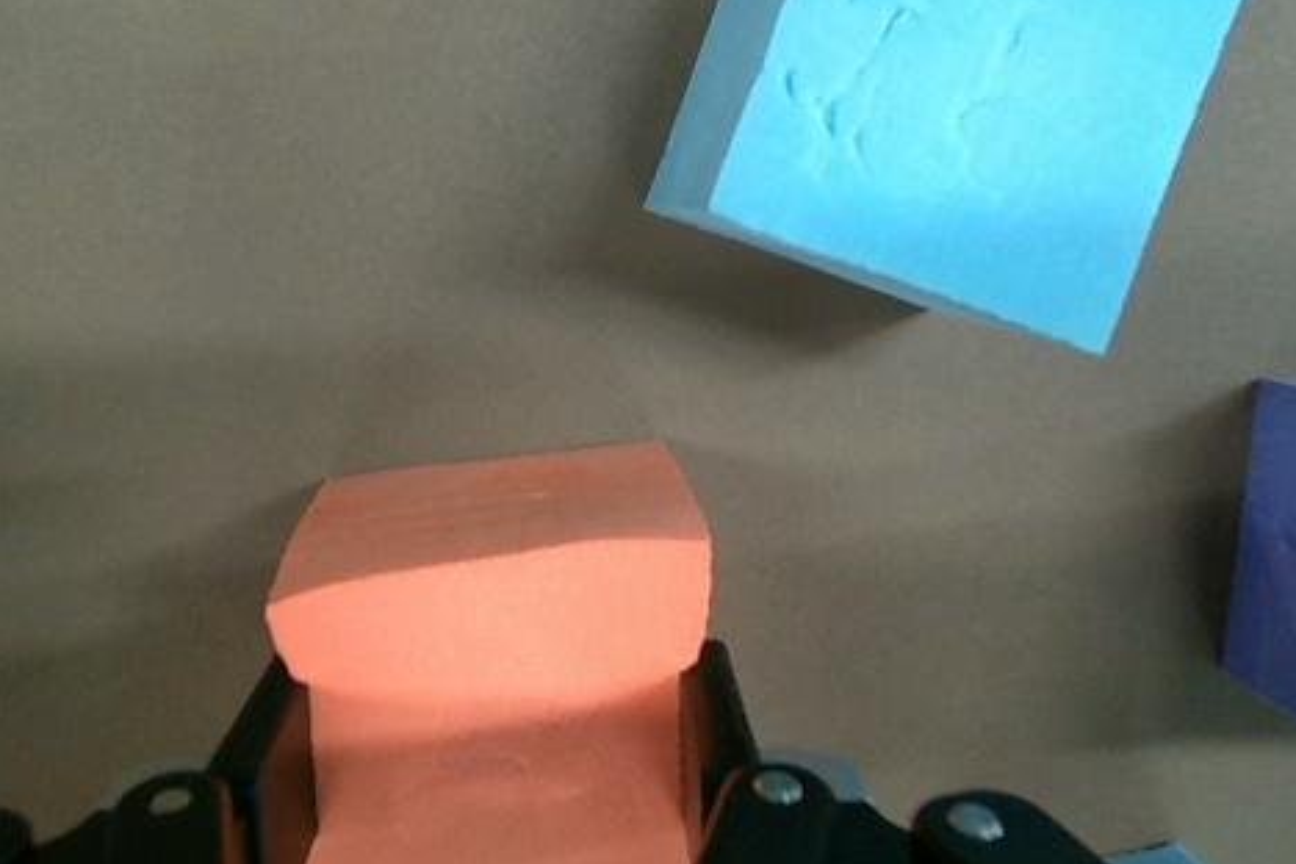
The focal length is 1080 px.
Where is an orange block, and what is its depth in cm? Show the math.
Position in the image: (488, 627)
Edges: (314, 702), (677, 702)
Size in the image = 677 − 314 = 363 px
True size ≈ 4.8 cm
Depth = focal length × true size / size in the image = 1080 × 4.8 / 363 = 14.3 cm
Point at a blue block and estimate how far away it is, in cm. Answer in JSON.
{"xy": [962, 48], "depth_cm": 14.1}
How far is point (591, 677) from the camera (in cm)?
14.1
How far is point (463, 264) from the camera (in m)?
0.197
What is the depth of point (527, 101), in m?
0.195
